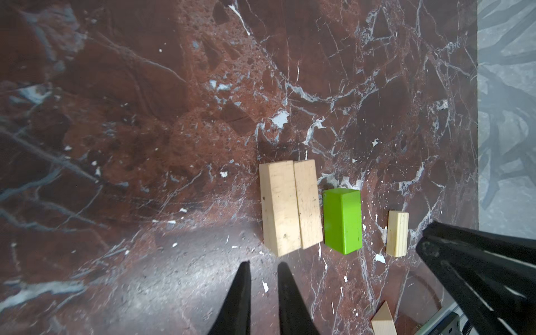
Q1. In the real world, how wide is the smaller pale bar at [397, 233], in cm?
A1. Around 3 cm across.

